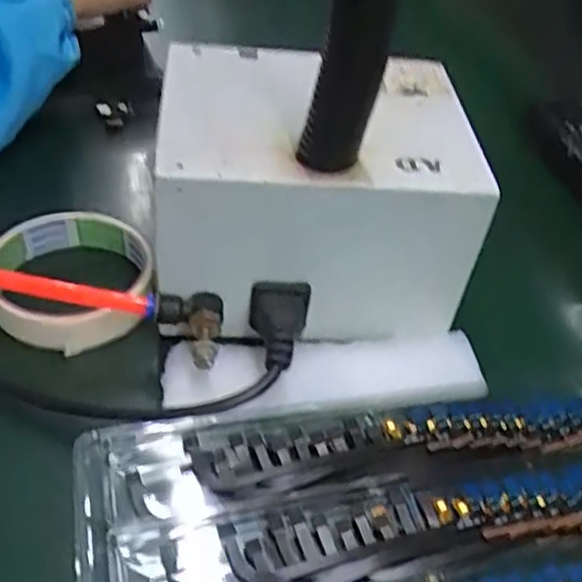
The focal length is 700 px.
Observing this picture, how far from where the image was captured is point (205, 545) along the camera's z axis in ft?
0.911

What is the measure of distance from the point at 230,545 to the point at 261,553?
13 millimetres

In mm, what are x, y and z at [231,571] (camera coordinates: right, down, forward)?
(-23, 109, 270)

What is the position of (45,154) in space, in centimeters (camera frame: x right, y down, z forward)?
(-16.4, -9.1, 46.9)

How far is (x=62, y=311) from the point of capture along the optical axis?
1.110 ft

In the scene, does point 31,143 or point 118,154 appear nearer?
point 31,143

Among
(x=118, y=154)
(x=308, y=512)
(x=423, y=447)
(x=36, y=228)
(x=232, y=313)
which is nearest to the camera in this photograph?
(x=308, y=512)

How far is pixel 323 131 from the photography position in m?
0.288

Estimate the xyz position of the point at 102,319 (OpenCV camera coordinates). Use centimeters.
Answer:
(-9.2, 1.4, 34.1)

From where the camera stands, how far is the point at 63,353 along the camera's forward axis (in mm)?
350

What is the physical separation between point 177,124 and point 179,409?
0.127 metres

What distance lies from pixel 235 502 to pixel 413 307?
13.0 centimetres

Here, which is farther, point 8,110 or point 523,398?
point 8,110

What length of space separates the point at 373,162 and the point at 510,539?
0.170 meters

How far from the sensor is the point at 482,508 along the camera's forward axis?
0.295m

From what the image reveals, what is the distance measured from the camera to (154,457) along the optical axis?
303 millimetres

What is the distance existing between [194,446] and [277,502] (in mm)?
46

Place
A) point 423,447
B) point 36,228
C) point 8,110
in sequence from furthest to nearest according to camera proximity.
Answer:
point 8,110 → point 36,228 → point 423,447

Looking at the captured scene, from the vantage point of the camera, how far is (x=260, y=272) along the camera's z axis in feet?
1.079

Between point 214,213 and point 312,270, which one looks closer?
point 214,213

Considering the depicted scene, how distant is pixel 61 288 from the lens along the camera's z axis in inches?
13.00

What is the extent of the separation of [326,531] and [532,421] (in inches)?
4.67

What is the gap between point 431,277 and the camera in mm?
335
